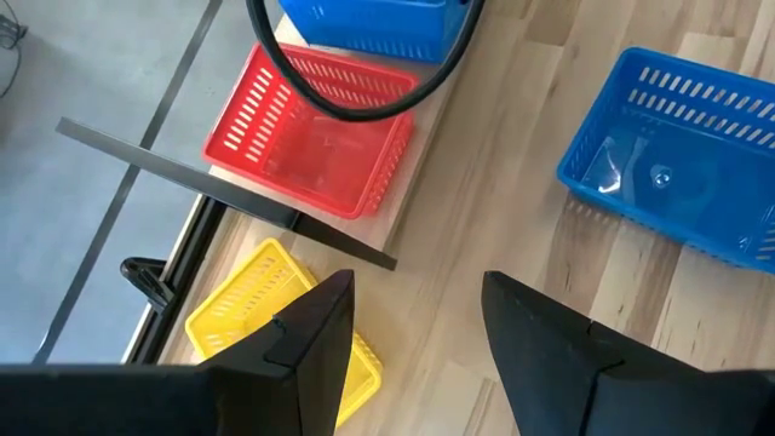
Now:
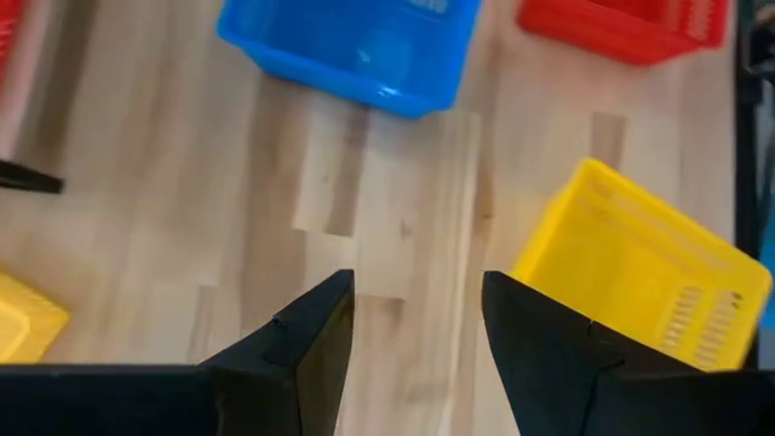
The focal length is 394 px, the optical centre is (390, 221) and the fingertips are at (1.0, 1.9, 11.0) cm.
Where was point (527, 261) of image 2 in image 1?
out of view
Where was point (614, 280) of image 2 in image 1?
out of view
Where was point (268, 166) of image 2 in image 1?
[562, 282]
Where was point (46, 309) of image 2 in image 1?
[375, 361]
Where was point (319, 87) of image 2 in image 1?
[629, 218]
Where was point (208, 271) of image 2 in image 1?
[493, 366]
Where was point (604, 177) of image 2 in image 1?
out of view
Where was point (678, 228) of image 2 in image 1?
out of view
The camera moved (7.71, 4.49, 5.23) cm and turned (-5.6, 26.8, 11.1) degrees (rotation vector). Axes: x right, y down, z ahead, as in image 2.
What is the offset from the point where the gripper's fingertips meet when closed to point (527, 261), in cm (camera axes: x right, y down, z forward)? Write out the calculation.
Same point in image 1: out of view, so can't triangulate
Depth ≈ 28.3 cm
Right of the camera = (x − centre x) × depth ÷ focal length = (527 − 390) × 28.3 ÷ 394 = 9.8 cm
Down from the camera = (y − centre y) × depth ÷ focal length = (261 − 221) × 28.3 ÷ 394 = 2.9 cm
From the fingertips = (right, down, depth) − fingertips = (9.8, 2.9, 28.3) − (1.0, 1.9, 11.0) = (8.8, 1.0, 17.3) cm
If I closed now, would that point be between the fingertips? no
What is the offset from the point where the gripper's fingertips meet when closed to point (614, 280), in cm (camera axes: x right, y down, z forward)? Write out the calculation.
Same point in image 1: out of view, so can't triangulate
Depth ≈ 31.5 cm
Right of the camera ≈ 18.1 cm
Down from the camera ≈ 4.7 cm
From the fingertips = (right, down, depth) − fingertips = (18.1, 4.7, 31.5) − (1.0, 1.9, 11.0) = (17.1, 2.8, 20.5) cm
If I closed now, would that point be between the fingertips? no
